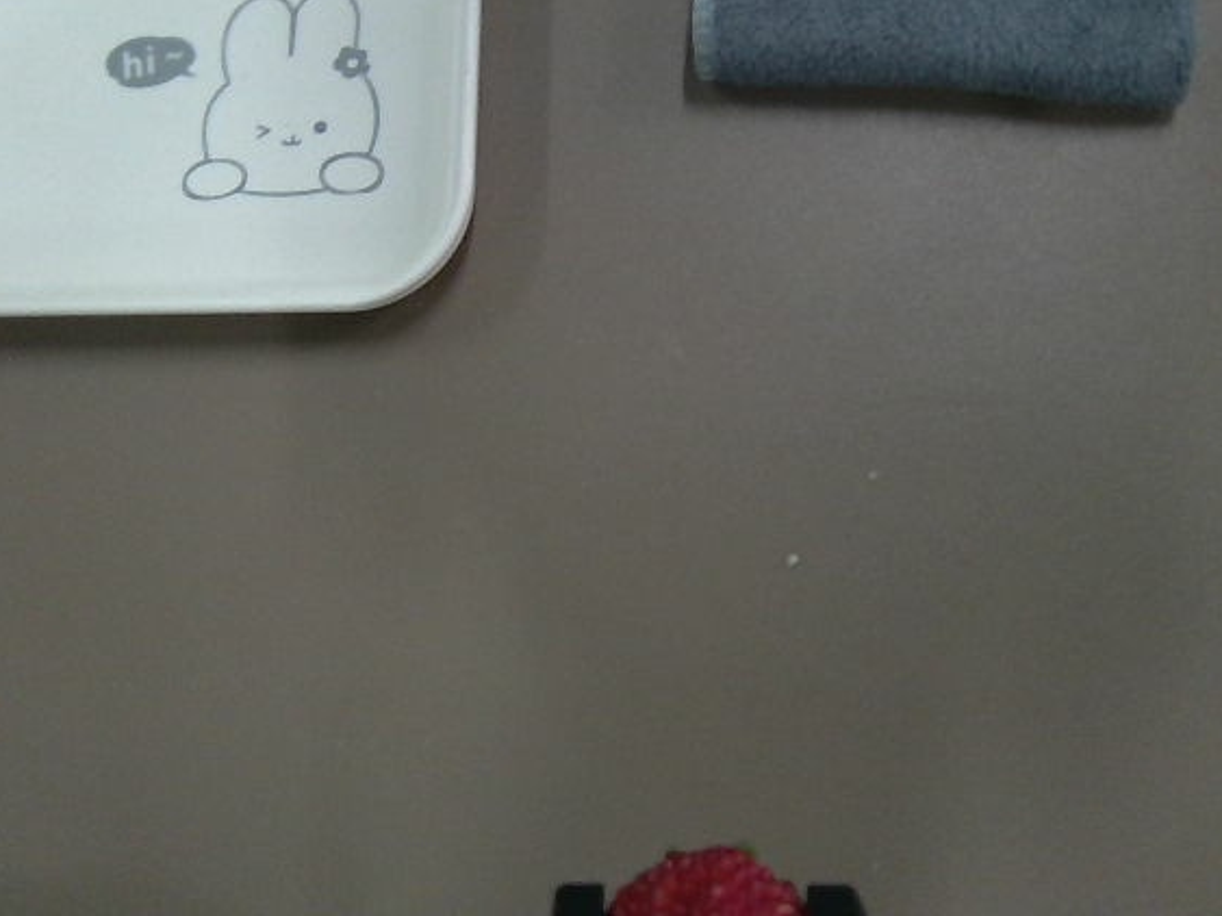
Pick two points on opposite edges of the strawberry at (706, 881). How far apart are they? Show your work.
Actual size ≈ 2.3 cm
Edges: (632, 881), (786, 881)
Size in the image = 786 - 632 = 154 px
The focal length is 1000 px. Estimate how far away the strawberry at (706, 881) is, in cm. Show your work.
Depth = focal length · actual size / size in the image = 1000 · 2.3 / 154 = 14.9 cm
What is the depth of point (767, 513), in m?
0.25
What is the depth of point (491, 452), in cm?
26.5
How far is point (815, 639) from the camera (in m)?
0.24
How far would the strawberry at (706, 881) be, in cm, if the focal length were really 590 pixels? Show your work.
Depth = focal length · actual size / size in the image = 590 · 2.3 / 154 = 8.8 cm
